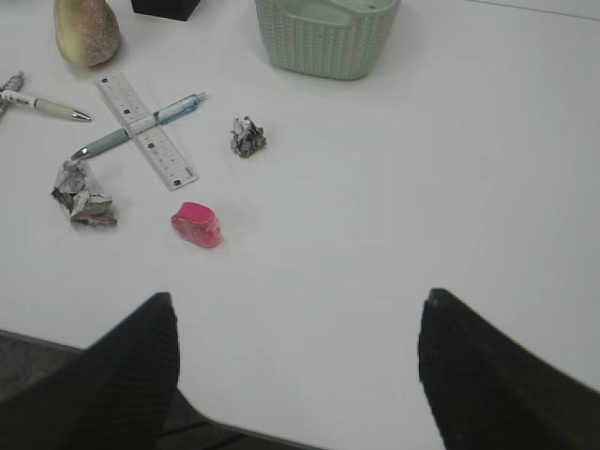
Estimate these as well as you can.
| sideways alignment to the basket seen at (x=323, y=37) | right: 35 millimeters |
| the pink sharpener seen at (x=195, y=223) L/R of the fingertips | left |
| gripper advance to level with the pink sharpener seen at (x=195, y=223) | 226 millimeters |
| the basket seen at (x=323, y=37) approach-axis distance ahead of gripper | 403 millimeters |
